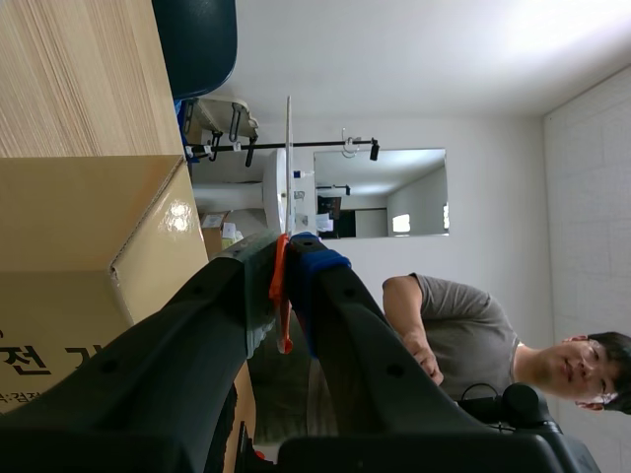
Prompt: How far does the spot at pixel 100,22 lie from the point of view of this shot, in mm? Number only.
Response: 318

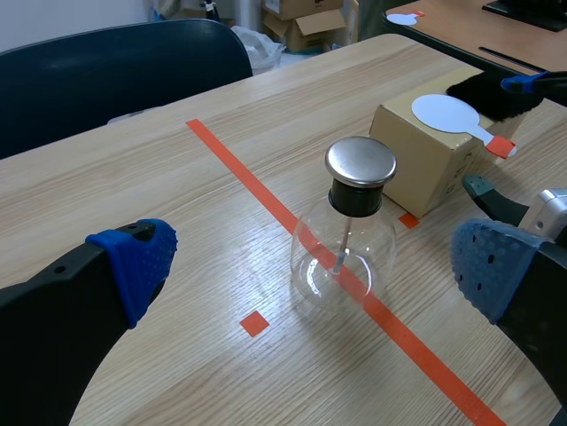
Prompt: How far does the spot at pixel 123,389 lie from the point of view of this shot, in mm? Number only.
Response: 282

